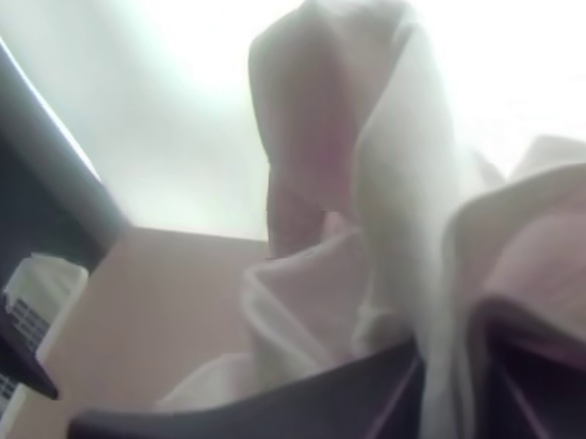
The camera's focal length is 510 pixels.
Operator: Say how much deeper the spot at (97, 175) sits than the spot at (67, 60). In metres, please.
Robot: 0.352
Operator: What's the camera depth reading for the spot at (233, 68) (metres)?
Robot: 0.628
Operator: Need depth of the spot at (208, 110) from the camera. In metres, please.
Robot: 0.724
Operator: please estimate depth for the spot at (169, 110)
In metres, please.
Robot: 0.787
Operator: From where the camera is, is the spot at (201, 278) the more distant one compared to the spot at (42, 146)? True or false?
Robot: false
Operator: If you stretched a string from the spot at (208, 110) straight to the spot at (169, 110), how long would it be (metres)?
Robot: 0.099
